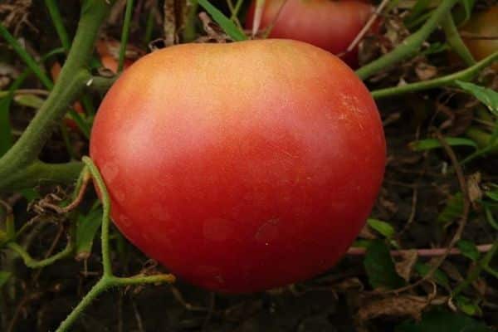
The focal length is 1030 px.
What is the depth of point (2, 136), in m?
0.420
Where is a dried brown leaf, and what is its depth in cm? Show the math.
Position in the image: (393, 307)
Opposite edges: (358, 312), (429, 303)
Span in pixels = sqrt((429 - 358)^2 + (312 - 303)^2) = 72 px
Actual span ≈ 2.8 cm
Distance from the camera = focal length * actual span / span in pixels = 1030 * 2.8 / 72 = 40.1 cm
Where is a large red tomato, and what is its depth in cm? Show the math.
Position in the image: (240, 159)
Opposite edges: (90, 149), (382, 172)
Span in pixels = sqrt((382 - 90)^2 + (172 - 149)^2) = 293 px
Actual span ≈ 9.7 cm
Distance from the camera = focal length * actual span / span in pixels = 1030 * 9.7 / 293 = 34.1 cm
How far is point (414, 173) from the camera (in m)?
0.492
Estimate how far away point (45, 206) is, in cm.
36.1
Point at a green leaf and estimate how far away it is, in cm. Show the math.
Position in the image: (437, 144)
Opposite edges: (409, 145), (475, 142)
Span in pixels = sqrt((475 - 409)^2 + (145 - 142)^2) = 66 px
Actual span ≈ 2.9 cm
Distance from the camera = focal length * actual span / span in pixels = 1030 * 2.9 / 66 = 45.3 cm
